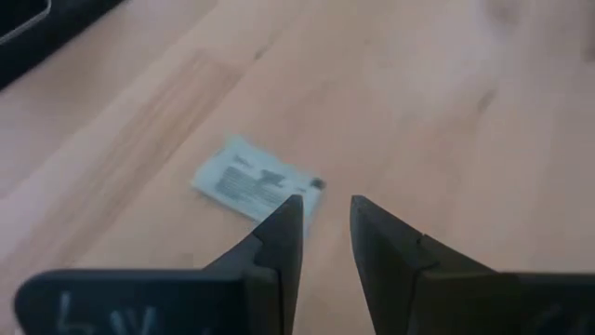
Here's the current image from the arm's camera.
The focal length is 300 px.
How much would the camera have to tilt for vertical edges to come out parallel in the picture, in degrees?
66

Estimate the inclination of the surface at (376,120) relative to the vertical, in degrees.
90

